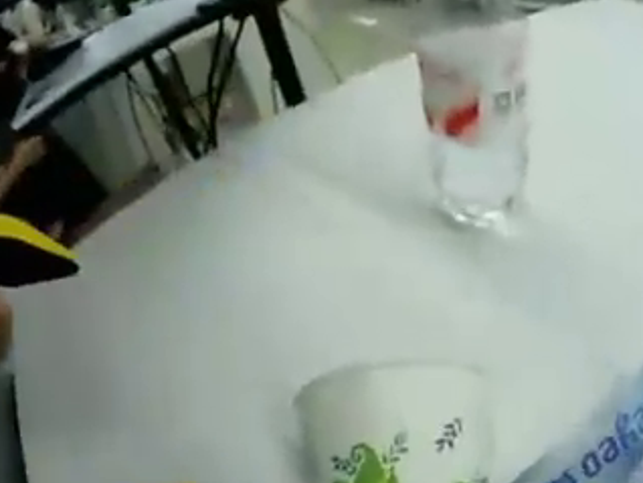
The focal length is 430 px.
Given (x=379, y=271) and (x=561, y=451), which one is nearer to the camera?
(x=561, y=451)

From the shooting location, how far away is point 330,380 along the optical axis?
0.14m

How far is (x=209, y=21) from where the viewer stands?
356 mm

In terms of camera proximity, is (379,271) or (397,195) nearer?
(379,271)

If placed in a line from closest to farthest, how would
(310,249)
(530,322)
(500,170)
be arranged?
(530,322), (500,170), (310,249)

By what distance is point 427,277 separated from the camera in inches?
9.56

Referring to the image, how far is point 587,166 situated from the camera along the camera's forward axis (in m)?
0.28

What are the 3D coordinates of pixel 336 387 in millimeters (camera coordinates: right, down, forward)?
(5, 48, 137)

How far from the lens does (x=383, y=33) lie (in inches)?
110.28

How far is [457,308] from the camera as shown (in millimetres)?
222

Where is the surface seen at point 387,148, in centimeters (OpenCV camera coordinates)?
(5.5, -7.9, 35.5)

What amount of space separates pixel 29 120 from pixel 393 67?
401 millimetres

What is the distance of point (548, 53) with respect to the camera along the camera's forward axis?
457mm

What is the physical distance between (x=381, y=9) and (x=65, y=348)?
12.639ft

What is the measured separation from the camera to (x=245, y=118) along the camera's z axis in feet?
6.33

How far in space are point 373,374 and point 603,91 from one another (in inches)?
16.48

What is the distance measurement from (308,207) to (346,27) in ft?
10.70

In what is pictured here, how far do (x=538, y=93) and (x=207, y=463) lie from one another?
0.43 m

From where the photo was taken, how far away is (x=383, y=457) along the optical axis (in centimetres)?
11.5

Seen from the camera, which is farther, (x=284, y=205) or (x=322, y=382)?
(x=284, y=205)

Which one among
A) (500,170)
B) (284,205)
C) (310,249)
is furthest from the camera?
(284,205)

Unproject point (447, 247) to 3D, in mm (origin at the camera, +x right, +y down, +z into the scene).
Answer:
(78, 3, 256)

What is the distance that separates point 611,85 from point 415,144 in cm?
25.7
